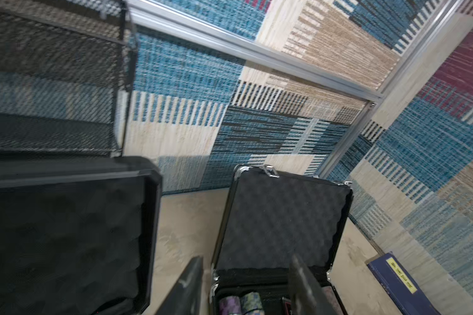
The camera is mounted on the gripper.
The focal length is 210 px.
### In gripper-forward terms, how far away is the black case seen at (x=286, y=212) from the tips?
27.5 cm.

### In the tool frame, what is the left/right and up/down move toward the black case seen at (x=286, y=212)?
Right 8.4 cm; down 23.2 cm.

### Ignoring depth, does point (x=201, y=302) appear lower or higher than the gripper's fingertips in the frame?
Lower.

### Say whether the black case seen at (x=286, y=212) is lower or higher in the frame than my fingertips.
Higher.

